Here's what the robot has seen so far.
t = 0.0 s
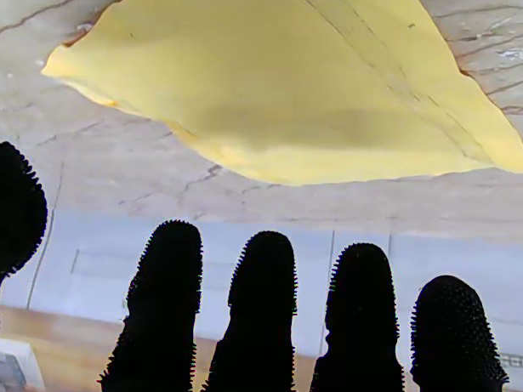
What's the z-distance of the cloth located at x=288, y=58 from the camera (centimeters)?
16.0
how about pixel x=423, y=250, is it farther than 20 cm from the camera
Yes.
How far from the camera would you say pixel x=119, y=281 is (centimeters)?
50.1
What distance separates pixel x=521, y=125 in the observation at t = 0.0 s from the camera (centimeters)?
18.7
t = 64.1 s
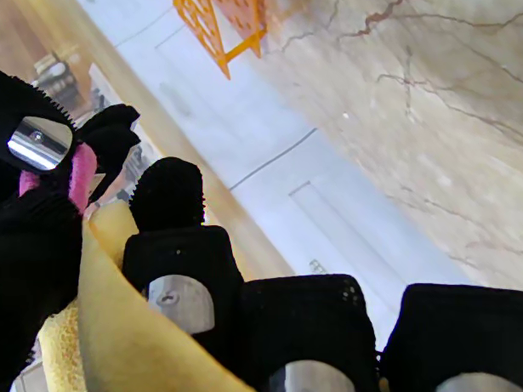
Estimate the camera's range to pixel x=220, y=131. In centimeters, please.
58.8
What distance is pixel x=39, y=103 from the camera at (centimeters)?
13.2
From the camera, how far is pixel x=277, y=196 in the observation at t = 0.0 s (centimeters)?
33.6
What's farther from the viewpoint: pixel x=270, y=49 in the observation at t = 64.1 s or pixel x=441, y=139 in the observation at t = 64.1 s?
pixel x=270, y=49 in the observation at t = 64.1 s
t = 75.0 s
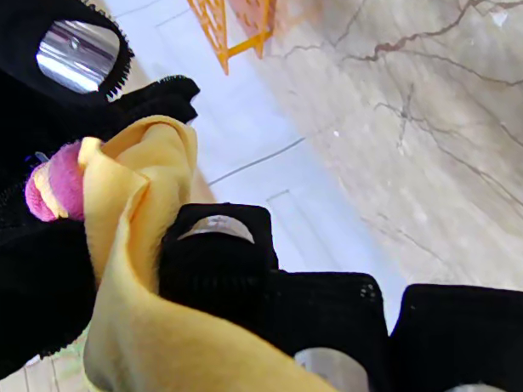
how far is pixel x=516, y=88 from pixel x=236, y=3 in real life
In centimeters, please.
34.7
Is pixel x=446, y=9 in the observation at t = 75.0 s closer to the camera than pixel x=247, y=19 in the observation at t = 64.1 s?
Yes.
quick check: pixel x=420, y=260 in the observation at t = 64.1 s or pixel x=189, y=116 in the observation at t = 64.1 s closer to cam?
pixel x=420, y=260 in the observation at t = 64.1 s
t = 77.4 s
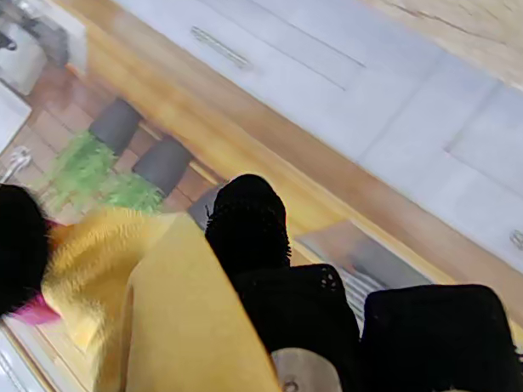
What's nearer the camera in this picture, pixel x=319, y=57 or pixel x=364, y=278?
pixel x=364, y=278
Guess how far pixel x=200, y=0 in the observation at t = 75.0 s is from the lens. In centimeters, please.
44.5
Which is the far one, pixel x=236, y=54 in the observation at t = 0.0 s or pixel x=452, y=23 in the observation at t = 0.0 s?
pixel x=236, y=54 in the observation at t = 0.0 s
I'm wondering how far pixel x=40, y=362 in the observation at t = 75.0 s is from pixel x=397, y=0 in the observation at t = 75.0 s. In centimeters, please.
44.4
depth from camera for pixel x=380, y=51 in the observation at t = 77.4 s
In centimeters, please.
42.6
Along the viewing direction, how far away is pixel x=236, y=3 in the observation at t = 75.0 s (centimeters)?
47.9
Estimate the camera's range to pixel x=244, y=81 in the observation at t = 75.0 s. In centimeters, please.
60.8
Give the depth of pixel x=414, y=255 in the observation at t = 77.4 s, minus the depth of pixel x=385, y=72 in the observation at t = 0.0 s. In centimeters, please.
21.7
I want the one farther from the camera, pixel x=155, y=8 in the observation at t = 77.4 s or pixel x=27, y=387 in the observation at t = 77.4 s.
pixel x=155, y=8 in the observation at t = 77.4 s
